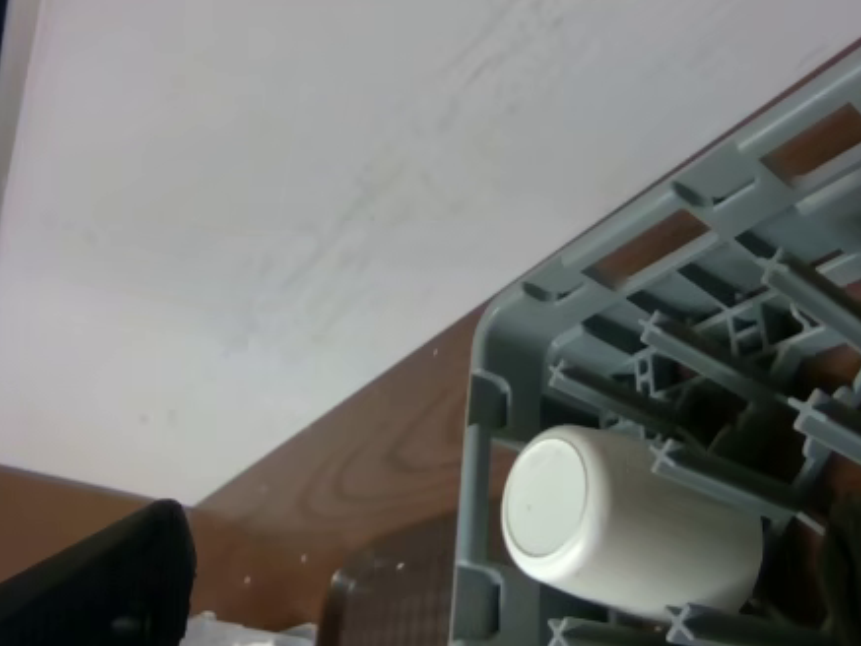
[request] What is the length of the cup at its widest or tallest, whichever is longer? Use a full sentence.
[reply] The true length of the cup, not its pixel size, is 4.0 inches.
